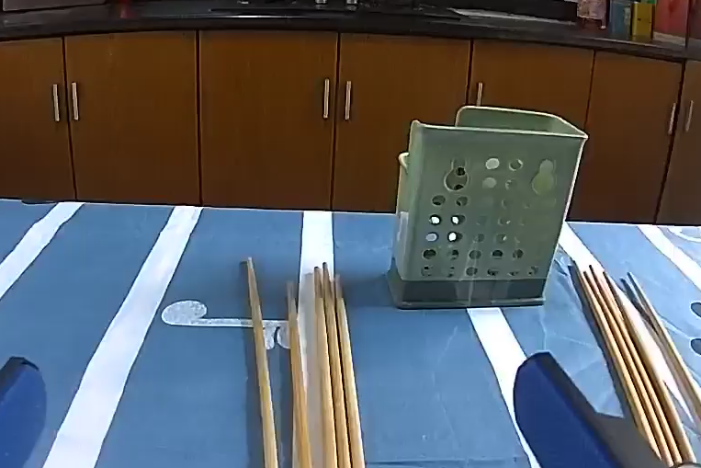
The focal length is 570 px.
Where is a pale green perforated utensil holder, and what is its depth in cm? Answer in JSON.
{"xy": [486, 185], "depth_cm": 38.4}
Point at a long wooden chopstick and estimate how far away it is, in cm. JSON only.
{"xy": [297, 355], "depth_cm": 36.1}
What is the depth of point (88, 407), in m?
0.309
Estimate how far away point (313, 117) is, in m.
1.564
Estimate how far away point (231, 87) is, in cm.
152.4
